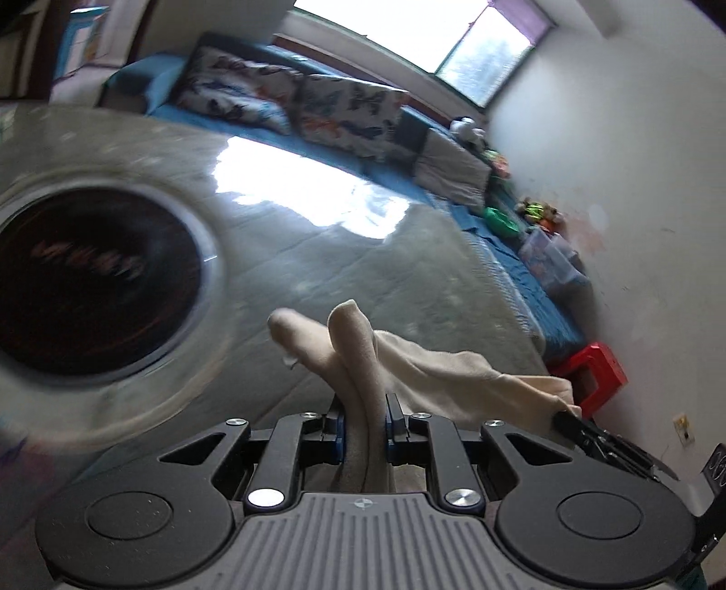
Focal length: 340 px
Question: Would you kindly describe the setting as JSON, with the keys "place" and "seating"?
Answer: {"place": "indoor room with a window", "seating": "sofa with cushions"}

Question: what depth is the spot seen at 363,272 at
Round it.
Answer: 0.4 metres

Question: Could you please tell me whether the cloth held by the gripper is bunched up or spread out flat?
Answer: The cloth is bunched up and creased between the gripper's fingers.

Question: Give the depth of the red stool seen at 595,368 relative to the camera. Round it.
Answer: 1.4 metres

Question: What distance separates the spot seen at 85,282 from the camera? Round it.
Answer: 0.2 metres

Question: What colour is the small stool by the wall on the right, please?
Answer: The small stool is red.

